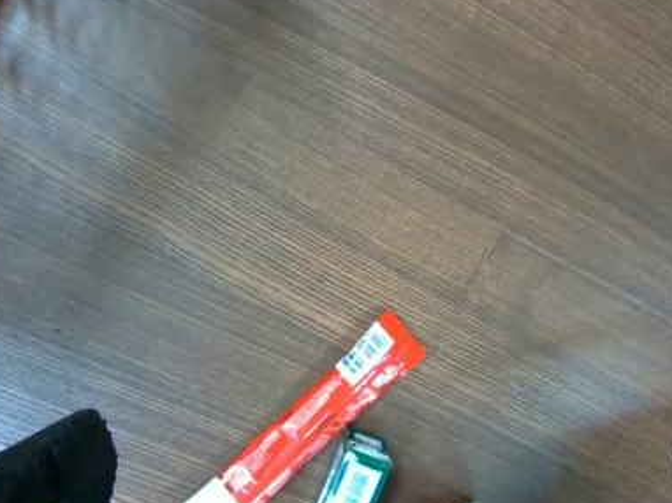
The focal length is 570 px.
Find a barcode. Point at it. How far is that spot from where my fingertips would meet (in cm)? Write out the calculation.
Where the fingertips would meet: pixel (392, 440), depth ~ 9.5 cm
Barcode: pixel (375, 342), depth ~ 31.1 cm
Forward = object depth - fingertip depth = 31.1 - 9.5 = 21.6 cm
Right of the fingertips ~ -1.2 cm
Down from the fingertips ~ 2.2 cm
Distance = sqrt(forward**2 + right**2 + down**2) = sqrt(21.6**2 + (-1.2)**2 + 2.2**2) = 21.7 cm
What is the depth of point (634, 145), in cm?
35.1
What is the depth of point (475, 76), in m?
0.329
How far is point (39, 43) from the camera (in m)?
0.280
